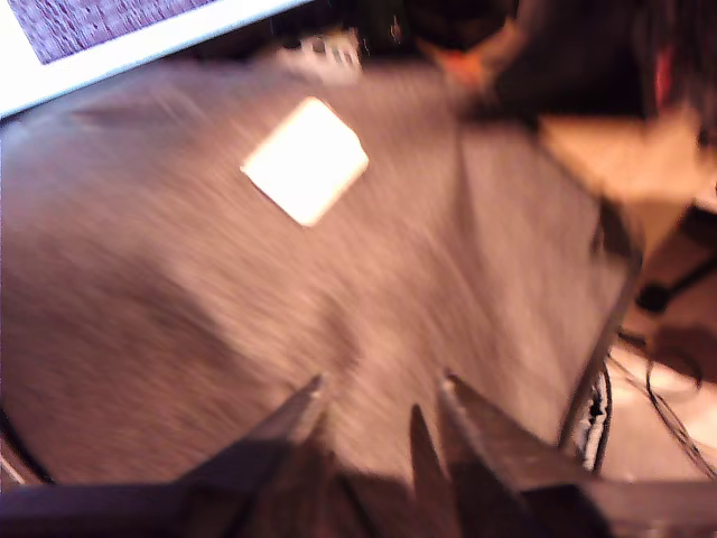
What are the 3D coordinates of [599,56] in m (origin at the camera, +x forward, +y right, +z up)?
(0.207, 0.095, 0.089)

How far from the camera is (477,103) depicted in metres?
0.242

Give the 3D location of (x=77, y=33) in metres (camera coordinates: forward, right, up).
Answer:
(0.465, -0.264, 0.221)

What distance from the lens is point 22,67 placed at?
451 mm

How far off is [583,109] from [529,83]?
0.029 m

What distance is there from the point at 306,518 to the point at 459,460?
3.4 cm

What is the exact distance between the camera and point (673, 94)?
20.6cm

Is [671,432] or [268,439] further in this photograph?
[671,432]

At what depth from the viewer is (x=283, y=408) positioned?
0.108 m

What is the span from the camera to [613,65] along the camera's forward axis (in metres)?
0.208

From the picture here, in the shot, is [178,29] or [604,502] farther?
[178,29]

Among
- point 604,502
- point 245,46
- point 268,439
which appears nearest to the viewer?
point 604,502

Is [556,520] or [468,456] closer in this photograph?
[556,520]

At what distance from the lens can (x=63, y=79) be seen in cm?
47.8

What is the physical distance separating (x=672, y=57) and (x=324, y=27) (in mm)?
587

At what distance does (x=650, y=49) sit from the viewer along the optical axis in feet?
0.641

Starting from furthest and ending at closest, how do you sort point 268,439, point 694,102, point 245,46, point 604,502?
point 245,46
point 694,102
point 268,439
point 604,502

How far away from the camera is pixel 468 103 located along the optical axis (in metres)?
0.245

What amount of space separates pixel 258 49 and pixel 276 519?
67.8cm

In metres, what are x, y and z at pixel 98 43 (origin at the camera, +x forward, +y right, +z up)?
(0.481, -0.254, 0.219)

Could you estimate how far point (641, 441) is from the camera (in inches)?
43.52

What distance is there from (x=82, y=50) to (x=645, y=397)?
4.042ft
